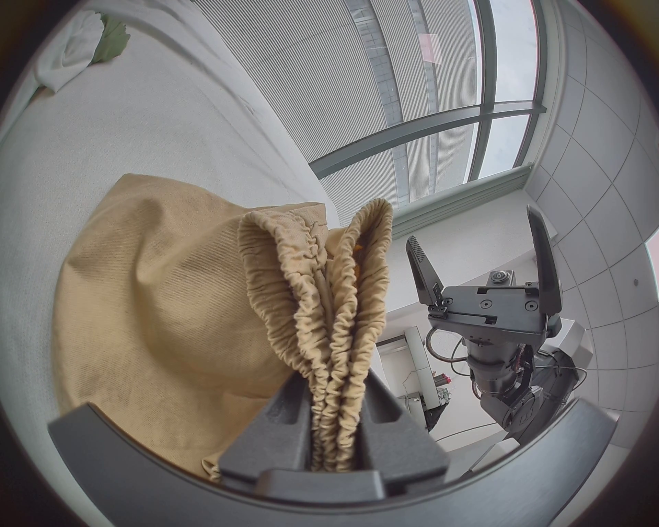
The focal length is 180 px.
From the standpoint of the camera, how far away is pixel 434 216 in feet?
5.670

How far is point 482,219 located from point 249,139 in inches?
91.96

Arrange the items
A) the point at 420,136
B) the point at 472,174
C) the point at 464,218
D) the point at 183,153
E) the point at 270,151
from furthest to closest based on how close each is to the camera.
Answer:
the point at 464,218, the point at 472,174, the point at 420,136, the point at 270,151, the point at 183,153

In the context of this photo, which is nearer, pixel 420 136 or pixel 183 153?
pixel 183 153

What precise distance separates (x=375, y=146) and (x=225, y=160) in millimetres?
1162

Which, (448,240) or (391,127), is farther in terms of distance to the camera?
(448,240)

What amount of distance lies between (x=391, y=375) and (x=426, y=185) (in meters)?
2.315

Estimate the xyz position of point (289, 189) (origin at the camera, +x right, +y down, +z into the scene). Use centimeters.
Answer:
(-11.9, -22.3, 50.3)

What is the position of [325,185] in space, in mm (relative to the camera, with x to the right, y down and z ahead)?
(-25, -614, 1331)

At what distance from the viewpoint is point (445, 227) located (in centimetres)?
176.5

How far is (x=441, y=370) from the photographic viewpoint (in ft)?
5.971

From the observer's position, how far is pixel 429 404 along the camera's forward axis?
1.581 meters

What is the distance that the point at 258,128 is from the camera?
1.396ft

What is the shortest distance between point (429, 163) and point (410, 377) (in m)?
2.450

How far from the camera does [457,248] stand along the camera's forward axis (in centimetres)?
166.2

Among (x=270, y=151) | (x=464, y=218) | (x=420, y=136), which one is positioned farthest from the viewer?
(x=464, y=218)

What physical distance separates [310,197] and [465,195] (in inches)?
69.82

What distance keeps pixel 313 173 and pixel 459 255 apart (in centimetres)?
166.7

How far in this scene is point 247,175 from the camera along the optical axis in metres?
0.303

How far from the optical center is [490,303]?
0.390ft

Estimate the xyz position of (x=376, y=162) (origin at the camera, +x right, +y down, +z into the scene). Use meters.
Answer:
(0.362, -0.770, 1.219)

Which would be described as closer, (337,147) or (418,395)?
(337,147)

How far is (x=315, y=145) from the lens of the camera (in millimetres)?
1108
